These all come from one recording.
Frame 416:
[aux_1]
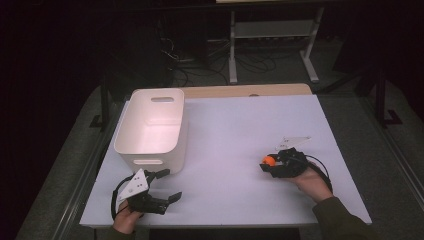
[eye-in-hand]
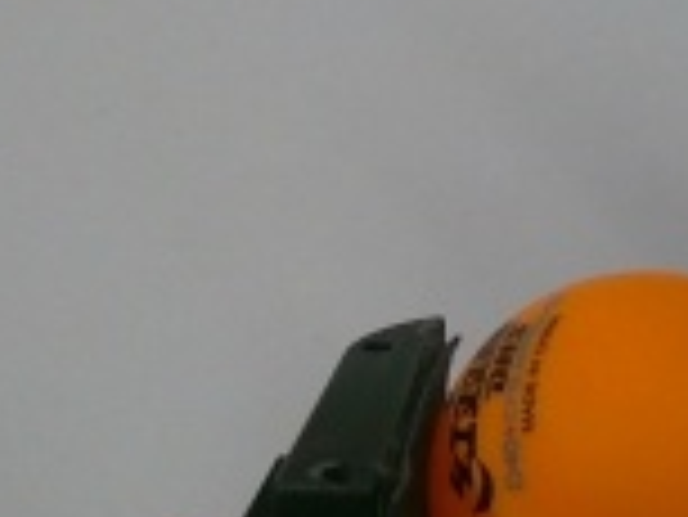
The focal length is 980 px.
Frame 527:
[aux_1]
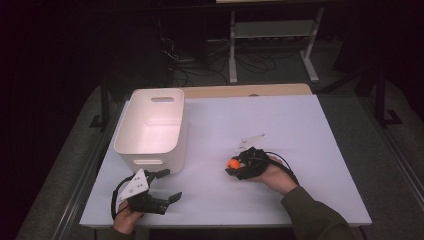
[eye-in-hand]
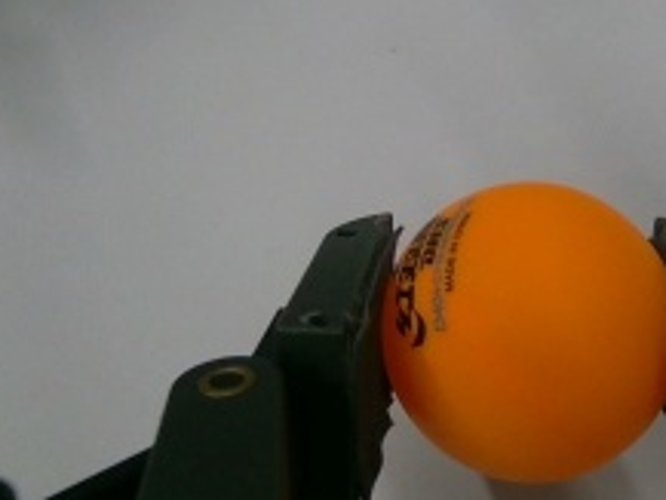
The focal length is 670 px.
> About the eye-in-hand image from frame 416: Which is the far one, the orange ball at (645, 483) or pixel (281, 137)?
It would be pixel (281, 137).
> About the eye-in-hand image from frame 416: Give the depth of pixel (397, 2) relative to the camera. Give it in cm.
The depth is 19.4 cm.
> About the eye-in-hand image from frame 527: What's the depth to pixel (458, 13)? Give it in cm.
Approximately 17.5 cm.
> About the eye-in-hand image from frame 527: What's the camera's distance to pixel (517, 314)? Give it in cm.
About 6.1 cm from the camera.
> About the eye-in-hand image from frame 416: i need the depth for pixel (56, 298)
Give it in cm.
It's roughly 17.5 cm from the lens.
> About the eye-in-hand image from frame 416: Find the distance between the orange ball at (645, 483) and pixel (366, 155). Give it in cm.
Just about 12.3 cm.
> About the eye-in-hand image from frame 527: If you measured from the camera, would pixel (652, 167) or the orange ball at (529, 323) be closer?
Looks like the orange ball at (529, 323).
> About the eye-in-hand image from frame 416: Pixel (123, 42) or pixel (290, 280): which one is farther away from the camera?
It's pixel (123, 42).
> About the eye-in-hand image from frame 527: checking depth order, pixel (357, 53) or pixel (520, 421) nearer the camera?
The closer one is pixel (520, 421).
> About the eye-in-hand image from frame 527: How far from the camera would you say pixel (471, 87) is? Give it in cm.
Estimated at 16.4 cm.
